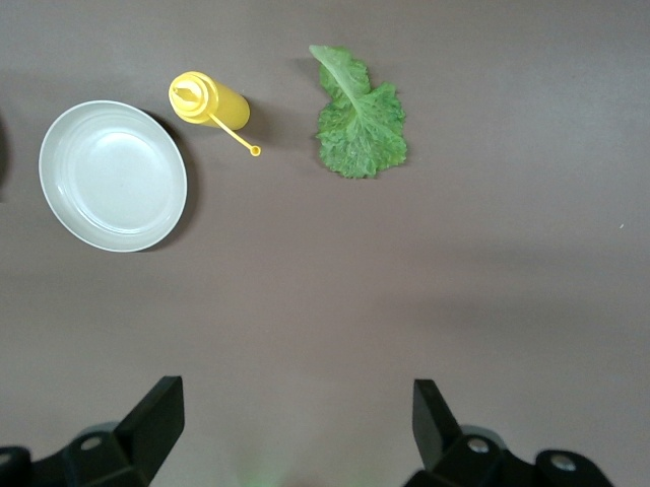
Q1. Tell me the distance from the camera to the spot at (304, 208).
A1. about 0.535m

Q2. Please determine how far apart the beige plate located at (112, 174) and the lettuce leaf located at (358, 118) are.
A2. about 0.340m

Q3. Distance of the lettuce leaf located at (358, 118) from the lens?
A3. about 0.483m

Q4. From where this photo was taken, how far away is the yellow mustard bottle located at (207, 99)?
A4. about 0.368m

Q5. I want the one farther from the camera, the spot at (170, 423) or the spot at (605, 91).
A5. the spot at (605, 91)

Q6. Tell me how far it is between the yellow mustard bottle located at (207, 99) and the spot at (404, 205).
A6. about 0.280m

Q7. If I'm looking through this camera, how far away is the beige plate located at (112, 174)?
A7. about 0.532m

